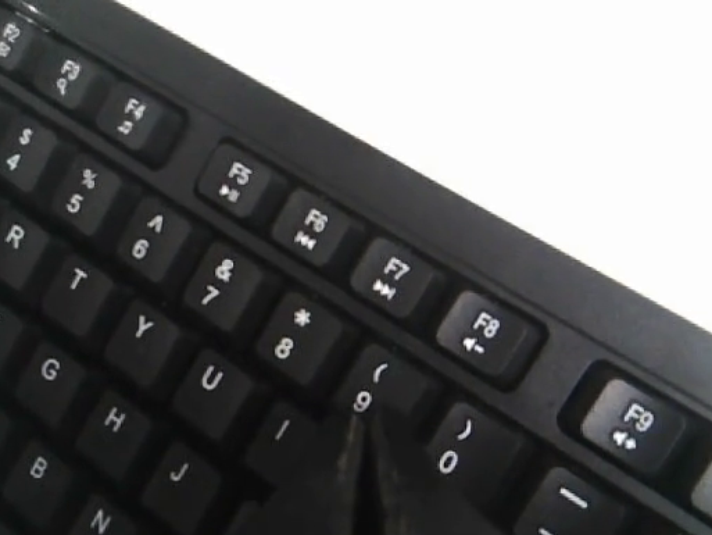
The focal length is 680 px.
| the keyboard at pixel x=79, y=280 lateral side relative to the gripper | Left. |
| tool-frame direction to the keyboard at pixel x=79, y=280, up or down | Up. |
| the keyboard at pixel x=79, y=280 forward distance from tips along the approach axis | 4 centimetres. |
